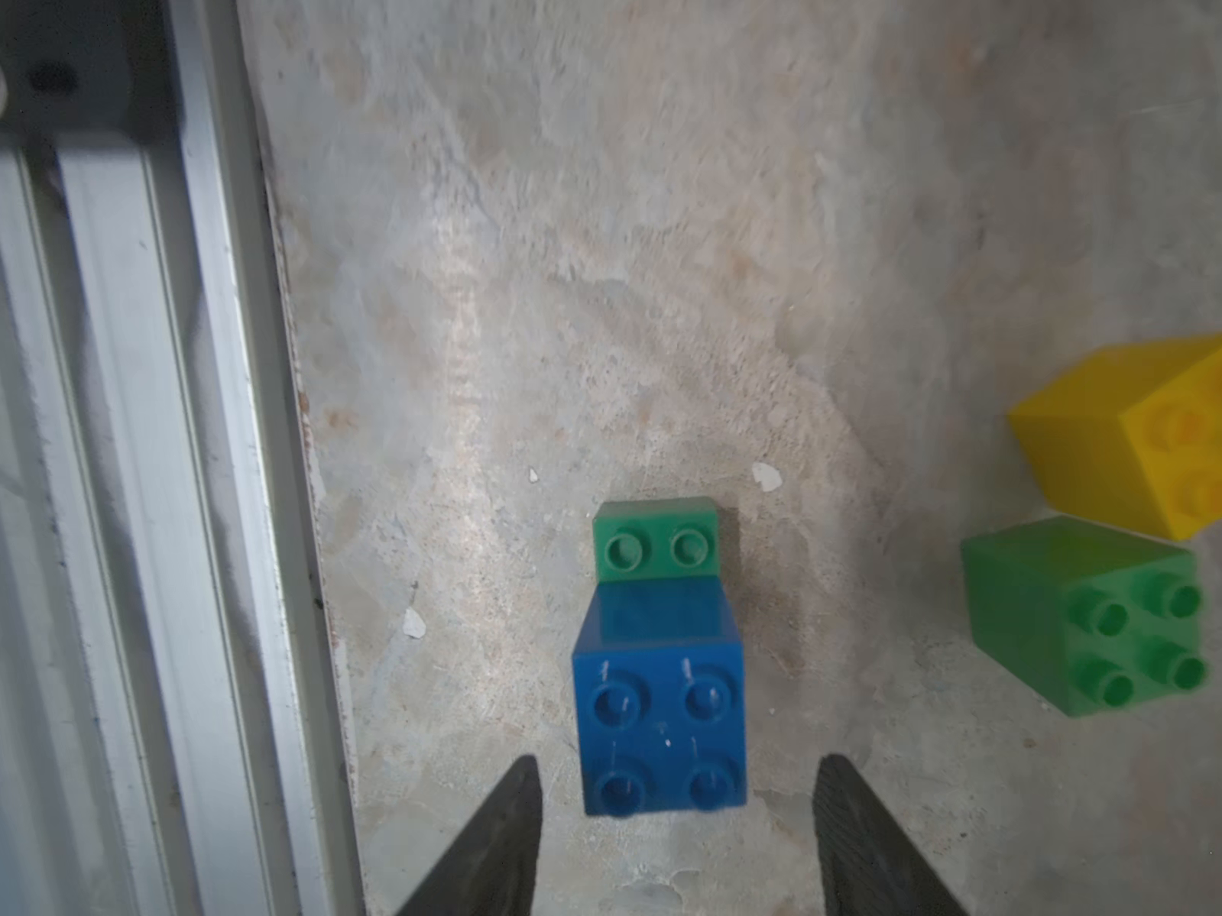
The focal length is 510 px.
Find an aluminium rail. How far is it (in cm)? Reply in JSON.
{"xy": [206, 474], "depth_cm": 14.2}
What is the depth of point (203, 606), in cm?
14.7
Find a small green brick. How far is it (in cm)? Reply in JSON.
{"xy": [1081, 612], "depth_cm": 11.5}
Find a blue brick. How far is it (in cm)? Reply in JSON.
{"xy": [661, 715], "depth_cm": 9.5}
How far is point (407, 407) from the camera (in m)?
0.141
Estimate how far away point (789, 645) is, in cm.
15.5
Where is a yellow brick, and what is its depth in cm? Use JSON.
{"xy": [1158, 428], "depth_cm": 10.9}
